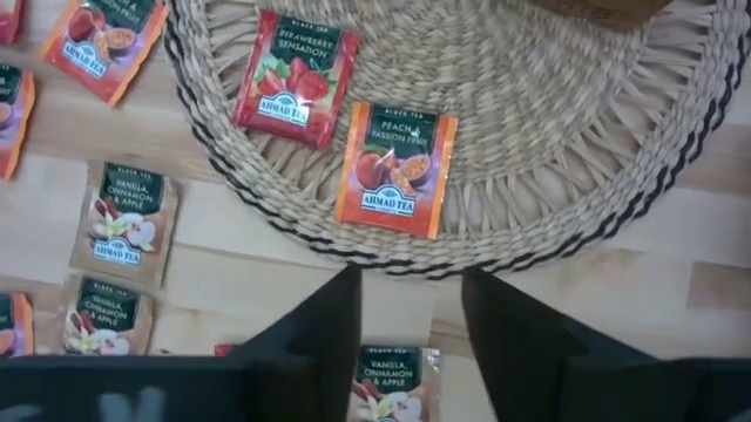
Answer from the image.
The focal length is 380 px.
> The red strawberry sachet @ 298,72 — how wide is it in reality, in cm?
6.3 centimeters
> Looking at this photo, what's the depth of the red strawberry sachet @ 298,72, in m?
0.236 meters
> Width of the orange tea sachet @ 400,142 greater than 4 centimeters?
yes
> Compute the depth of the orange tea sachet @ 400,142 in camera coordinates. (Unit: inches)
9.3 inches
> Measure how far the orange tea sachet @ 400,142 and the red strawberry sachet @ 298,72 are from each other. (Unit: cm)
7.7 centimeters
